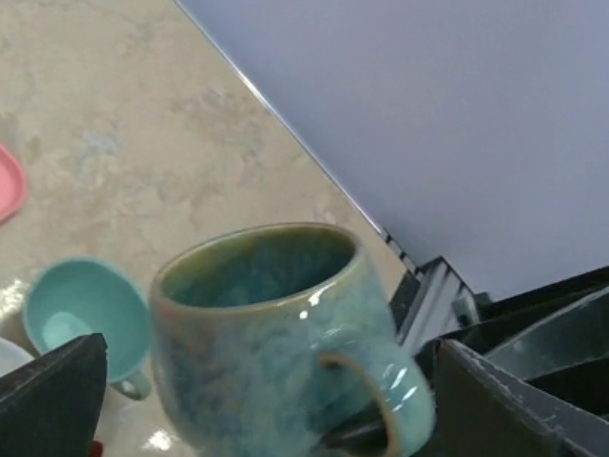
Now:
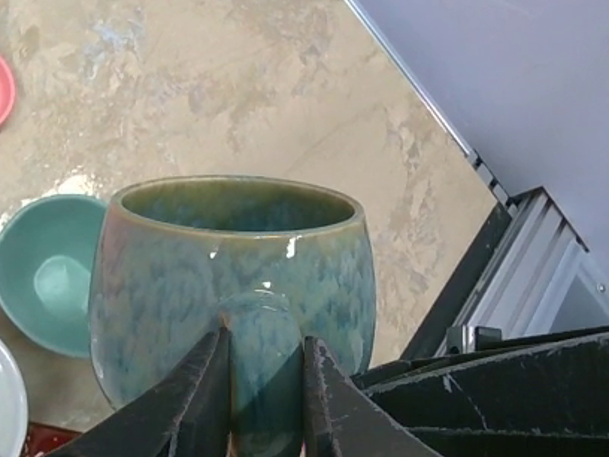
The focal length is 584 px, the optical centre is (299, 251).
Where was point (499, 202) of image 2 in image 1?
[408, 270]
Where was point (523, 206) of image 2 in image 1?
[428, 273]
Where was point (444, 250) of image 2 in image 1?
hidden
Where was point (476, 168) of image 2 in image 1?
[388, 243]
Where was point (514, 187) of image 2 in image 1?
[419, 258]
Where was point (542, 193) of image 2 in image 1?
[442, 262]
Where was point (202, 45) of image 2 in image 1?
[165, 150]
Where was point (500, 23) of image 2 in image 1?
[394, 129]
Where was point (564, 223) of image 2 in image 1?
[463, 285]
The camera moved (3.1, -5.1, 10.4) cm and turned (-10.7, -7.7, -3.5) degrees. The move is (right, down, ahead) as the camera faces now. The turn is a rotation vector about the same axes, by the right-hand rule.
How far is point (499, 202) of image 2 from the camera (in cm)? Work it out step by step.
Same point in image 1: (408, 270)
Lens distortion: small
Corrected for the turn = (408, 270) rotated by (10.7, 7.7, 3.5) degrees = (496, 168)
Parallax in y = 168 - 202 = -34 px
Pixels from centre = 168 - 251 = -83 px
Depth = (focal length * move down - pixels from centre * move ahead) / parallax = (584 * (-5.1) - (-83) * 10.4) / (-34) = (-2978.4 - (-863.2)) / (-34) = -2115.2 / (-34) = 62.2 cm
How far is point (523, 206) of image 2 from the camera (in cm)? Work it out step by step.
Same point in image 1: (428, 273)
Lens distortion: small
Corrected for the turn = (428, 273) rotated by (10.7, 7.7, 3.5) degrees = (517, 173)
Parallax in y = 173 - 206 = -33 px
Pixels from centre = 173 - 251 = -78 px
Depth = (focal length * move down - pixels from centre * move ahead) / parallax = (584 * (-5.1) - (-78) * 10.4) / (-33) = (-2978.4 - (-811.2)) / (-33) = -2167.2 / (-33) = 65.7 cm
